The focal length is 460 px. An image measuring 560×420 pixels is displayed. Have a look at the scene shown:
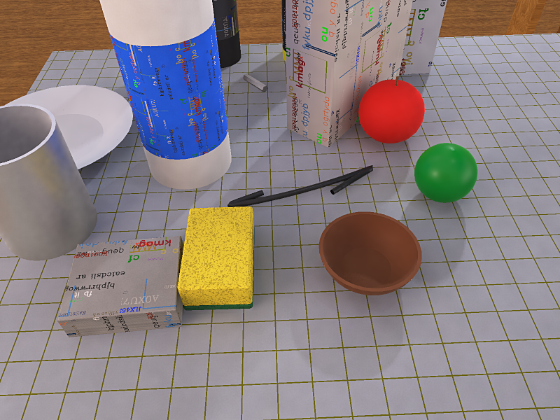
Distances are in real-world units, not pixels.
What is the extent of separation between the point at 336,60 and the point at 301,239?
0.172 meters

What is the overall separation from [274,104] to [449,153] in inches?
9.36

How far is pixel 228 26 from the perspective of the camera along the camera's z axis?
60.2 cm

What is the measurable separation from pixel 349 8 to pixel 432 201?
0.197 m

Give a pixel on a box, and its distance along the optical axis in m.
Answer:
[123, 287], 0.362 m

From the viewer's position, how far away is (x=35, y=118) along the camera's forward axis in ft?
1.307

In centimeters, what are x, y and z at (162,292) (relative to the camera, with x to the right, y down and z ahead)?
(-9.1, 6.4, 35.8)

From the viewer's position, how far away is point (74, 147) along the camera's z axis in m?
0.518

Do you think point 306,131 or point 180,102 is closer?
point 180,102

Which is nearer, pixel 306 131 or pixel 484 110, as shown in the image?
pixel 306 131

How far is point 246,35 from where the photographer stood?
250.9cm

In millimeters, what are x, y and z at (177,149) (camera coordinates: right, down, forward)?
(-96, -57, 436)

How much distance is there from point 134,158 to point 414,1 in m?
0.372

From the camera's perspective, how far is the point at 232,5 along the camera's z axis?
591 millimetres

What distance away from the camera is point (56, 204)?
0.385 metres

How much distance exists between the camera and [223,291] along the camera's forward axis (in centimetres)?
35.7

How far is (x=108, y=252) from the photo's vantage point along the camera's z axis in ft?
1.267

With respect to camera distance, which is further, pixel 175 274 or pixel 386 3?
pixel 386 3

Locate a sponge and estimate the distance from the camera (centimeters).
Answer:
[218, 259], 37.1 centimeters
